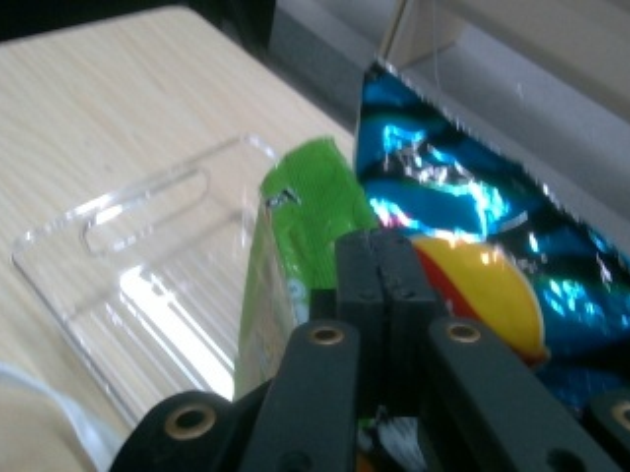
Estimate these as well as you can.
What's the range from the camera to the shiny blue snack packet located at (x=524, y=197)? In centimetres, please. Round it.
Approx. 12 centimetres.

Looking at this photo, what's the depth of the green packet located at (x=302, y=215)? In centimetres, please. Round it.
Approx. 14 centimetres.

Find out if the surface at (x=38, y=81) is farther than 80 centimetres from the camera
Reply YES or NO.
NO.

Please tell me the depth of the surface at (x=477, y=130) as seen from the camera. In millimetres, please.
Approx. 1583 millimetres.

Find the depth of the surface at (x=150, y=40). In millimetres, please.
Approx. 448 millimetres.

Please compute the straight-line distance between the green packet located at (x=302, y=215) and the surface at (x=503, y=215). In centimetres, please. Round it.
Approx. 6 centimetres.

